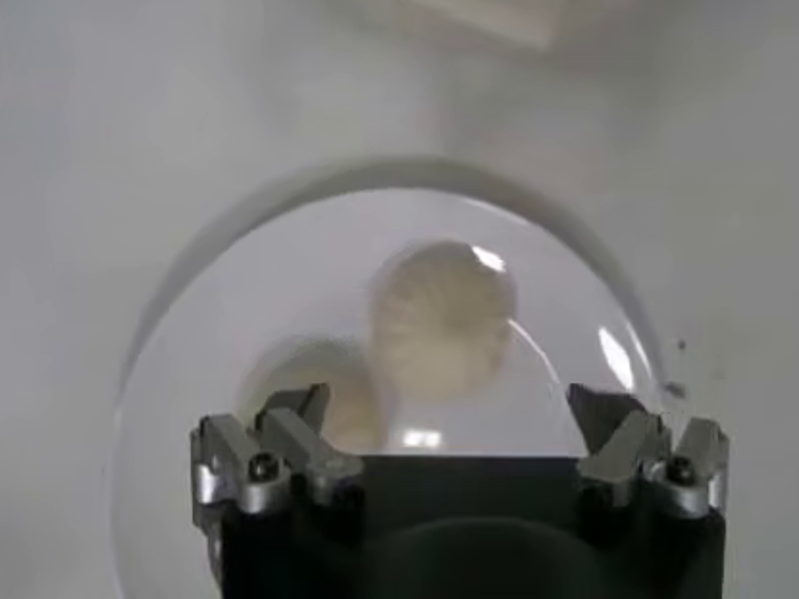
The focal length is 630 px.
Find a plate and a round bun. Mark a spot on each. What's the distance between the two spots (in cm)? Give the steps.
Plate: pixel (280, 297), depth: about 35.0 cm
Round bun: pixel (441, 305), depth: about 36.7 cm
Difference across the image: about 9.0 cm
Depth difference = 36.7 - 35.0 = 1.7 cm
Distance = sqrt(difference across the image^2 + depth difference^2) = sqrt(9.0^2 + 1.7^2) = 9.2 cm
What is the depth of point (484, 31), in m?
0.388
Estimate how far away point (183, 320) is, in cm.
33.6
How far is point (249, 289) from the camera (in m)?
0.345
